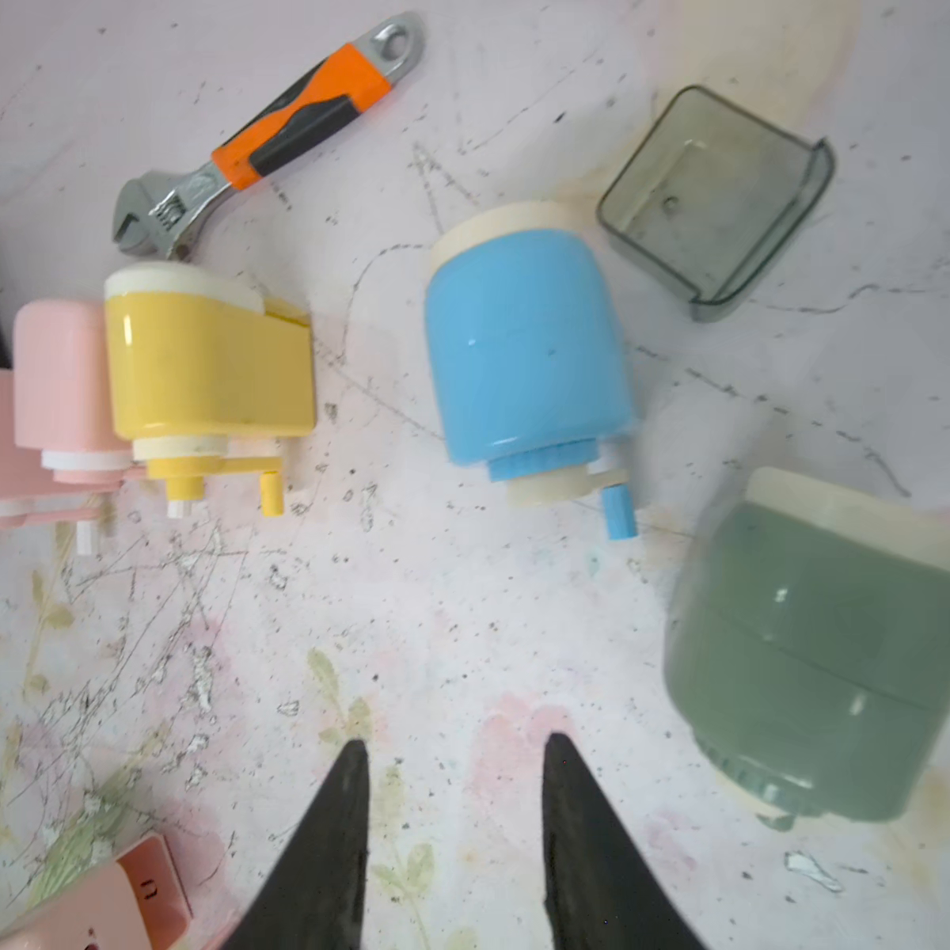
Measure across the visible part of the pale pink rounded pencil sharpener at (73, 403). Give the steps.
Actual size ≈ 7.6 cm
Opposite edges: (72, 300), (74, 485)
Apparent size = √((74 - 72)² + (485 - 300)²) = 185 px
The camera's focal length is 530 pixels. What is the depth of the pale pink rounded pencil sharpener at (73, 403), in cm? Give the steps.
Distance = focal length × actual size / apparent size = 530 × 7.6 / 185 = 21.8 cm
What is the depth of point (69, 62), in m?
0.343
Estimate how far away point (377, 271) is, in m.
0.257
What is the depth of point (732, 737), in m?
0.127
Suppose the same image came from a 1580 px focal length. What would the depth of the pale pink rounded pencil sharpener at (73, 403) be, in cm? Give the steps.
Distance = focal length × actual size / apparent size = 1580 × 7.6 / 185 = 64.9 cm
